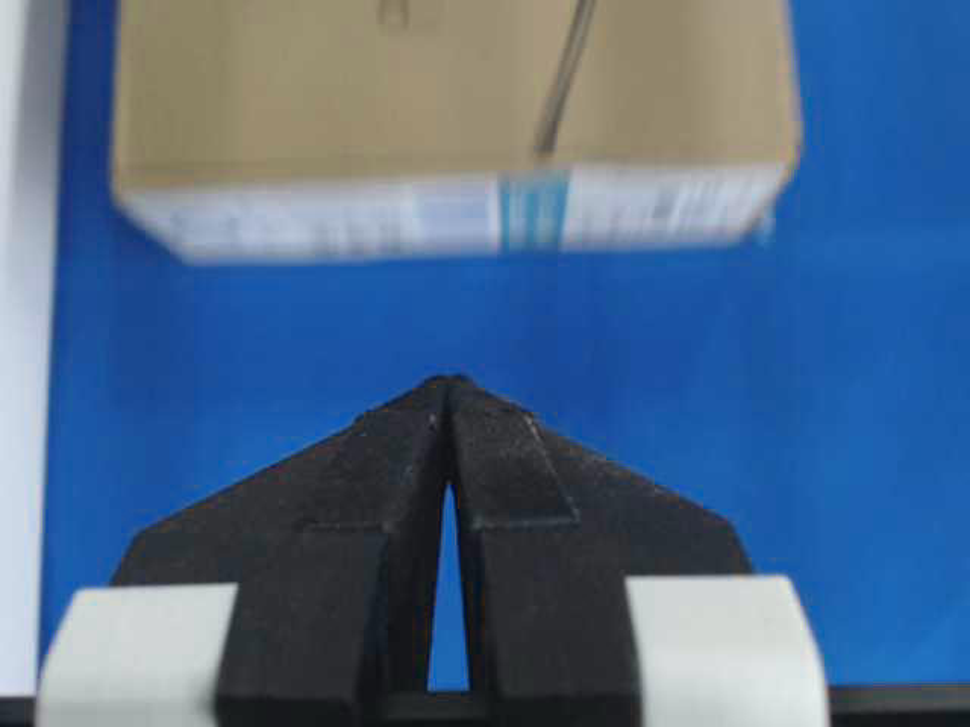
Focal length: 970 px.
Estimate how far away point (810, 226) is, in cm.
34.1
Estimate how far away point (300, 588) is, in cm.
8.8
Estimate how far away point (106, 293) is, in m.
0.34
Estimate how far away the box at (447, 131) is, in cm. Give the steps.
Real span ≈ 20.4 cm
Edge pixels: (112, 131), (799, 131)
Apparent span = 799 − 112 = 687 px
Depth = focal length × real span ÷ apparent span = 970 × 20.4 ÷ 687 = 28.8 cm
